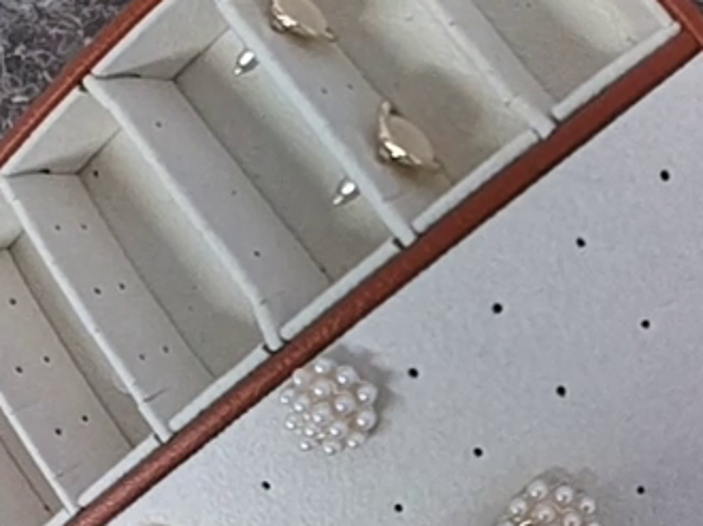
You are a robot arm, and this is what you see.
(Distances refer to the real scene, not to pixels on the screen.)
Any idea how far pixel (x=689, y=254) is from pixel (x=584, y=145)? No need to be exact.
Answer: approximately 2 centimeters
What's the 3D distance pixel (x=1, y=503) to pixel (x=659, y=58)? No need to be exact.
Answer: approximately 14 centimeters
How far does the camera sit from pixel (x=269, y=196)? No need to be exact.
Answer: approximately 12 centimeters
Find the distance between pixel (x=1, y=503) and the camera. No need to be exact.
Answer: approximately 13 centimeters
Is pixel (x=322, y=22) or is pixel (x=689, y=254) the farther one from the camera?
Answer: pixel (x=322, y=22)
How far into the scene is pixel (x=584, y=145), counting from the camera? No need to be exact.
Answer: approximately 9 centimeters
